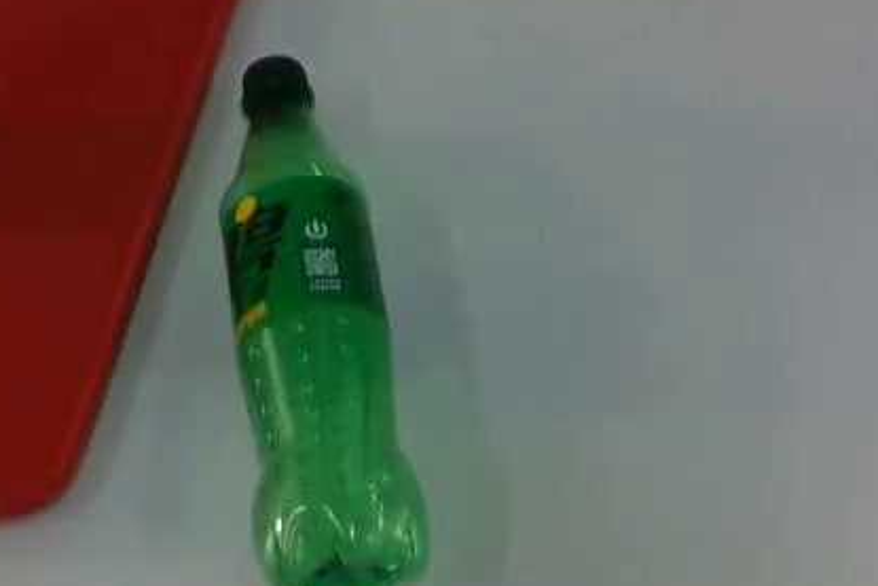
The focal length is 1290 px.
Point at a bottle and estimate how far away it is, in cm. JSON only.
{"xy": [341, 525], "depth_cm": 43.4}
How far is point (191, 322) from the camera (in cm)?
53.6
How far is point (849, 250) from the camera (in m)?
0.53
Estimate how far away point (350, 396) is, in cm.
45.4
